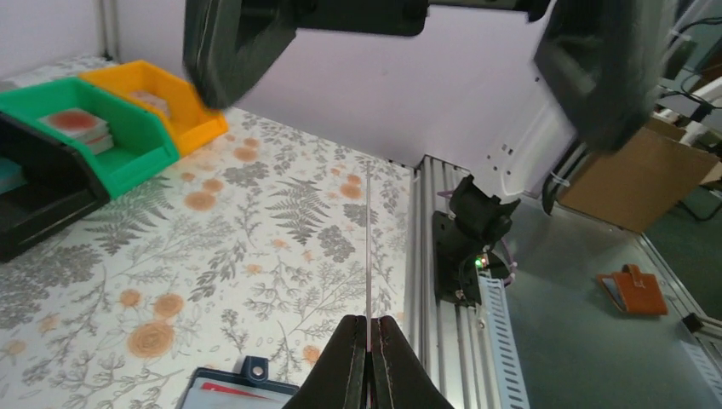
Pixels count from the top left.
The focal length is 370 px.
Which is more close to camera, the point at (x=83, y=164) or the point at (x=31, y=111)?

the point at (x=83, y=164)

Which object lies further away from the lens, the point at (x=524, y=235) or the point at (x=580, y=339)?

the point at (x=524, y=235)

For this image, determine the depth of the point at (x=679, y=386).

54.4 cm

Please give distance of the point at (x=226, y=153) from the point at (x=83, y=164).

23.2 cm

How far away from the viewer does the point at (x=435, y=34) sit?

70.5 cm

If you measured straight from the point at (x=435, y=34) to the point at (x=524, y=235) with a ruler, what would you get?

42.9 cm

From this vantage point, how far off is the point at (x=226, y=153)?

63.0 cm

